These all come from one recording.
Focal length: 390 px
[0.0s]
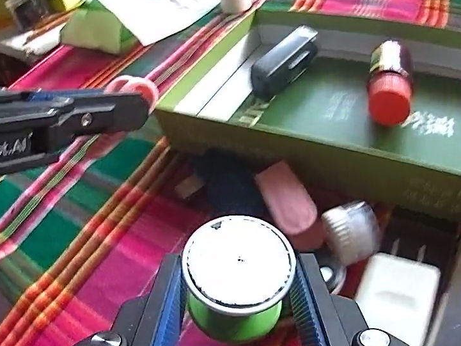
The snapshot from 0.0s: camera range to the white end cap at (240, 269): 0.107m
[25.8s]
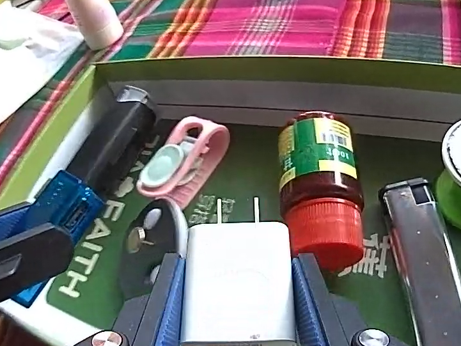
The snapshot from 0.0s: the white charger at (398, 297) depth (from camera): 0.142m
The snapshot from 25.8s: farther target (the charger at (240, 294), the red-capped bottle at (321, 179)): the red-capped bottle
